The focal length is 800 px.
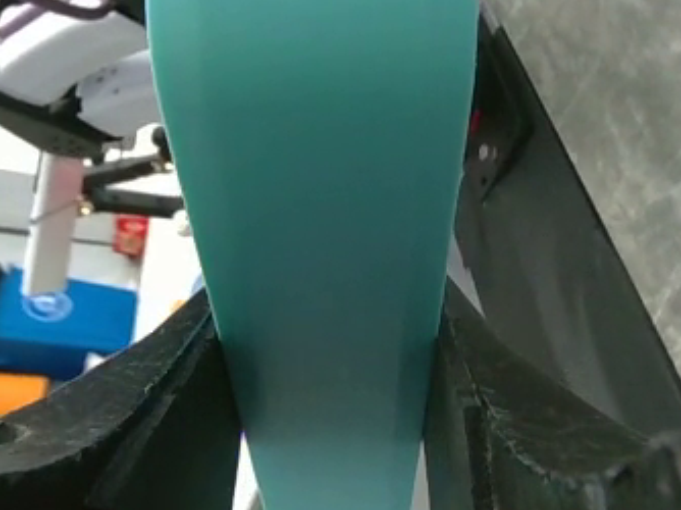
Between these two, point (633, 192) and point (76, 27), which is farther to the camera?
point (76, 27)

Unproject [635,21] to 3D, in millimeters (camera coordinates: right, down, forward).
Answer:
(156, -124, 411)

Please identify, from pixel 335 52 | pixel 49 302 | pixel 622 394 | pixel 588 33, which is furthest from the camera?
pixel 49 302

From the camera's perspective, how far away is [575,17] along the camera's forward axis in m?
0.473

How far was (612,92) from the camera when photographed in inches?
16.61

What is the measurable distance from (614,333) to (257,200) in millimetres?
337

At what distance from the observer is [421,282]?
10.2 cm

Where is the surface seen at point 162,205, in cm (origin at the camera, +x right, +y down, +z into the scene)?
(-34.9, -10.0, 157.9)

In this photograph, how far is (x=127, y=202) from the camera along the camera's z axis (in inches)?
61.43

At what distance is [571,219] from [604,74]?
0.082 m

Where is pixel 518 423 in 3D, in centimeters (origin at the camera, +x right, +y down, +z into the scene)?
(1.7, 1.6, 7.7)

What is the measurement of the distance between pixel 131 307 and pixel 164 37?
300.3 centimetres

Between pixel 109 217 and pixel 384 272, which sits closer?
pixel 384 272

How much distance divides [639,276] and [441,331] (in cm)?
29.9

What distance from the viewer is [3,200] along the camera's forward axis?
11.106 ft

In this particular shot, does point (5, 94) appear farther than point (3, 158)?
No

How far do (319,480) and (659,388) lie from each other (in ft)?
0.829

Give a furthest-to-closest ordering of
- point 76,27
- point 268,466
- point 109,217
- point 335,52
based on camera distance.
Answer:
point 109,217, point 76,27, point 268,466, point 335,52

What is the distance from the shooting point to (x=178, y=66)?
77 mm

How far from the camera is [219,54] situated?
0.250ft

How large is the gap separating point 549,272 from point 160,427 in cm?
39.5

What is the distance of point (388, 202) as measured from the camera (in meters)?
0.091

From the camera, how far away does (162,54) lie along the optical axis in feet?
0.252
